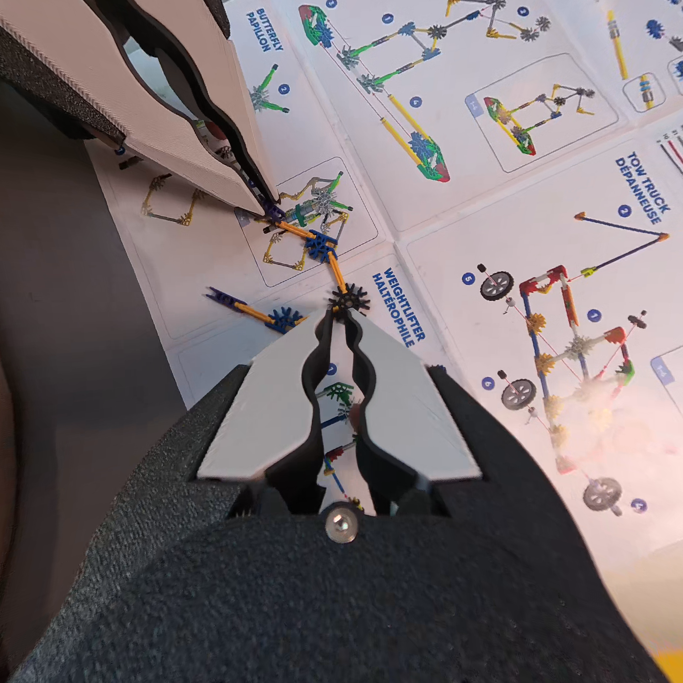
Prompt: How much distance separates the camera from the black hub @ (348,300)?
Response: 15.8 cm.

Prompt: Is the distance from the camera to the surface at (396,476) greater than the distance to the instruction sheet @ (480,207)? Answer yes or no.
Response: No.

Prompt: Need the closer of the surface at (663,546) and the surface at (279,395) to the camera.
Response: The surface at (279,395).

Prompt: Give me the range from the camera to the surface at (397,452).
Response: 6.9 cm.

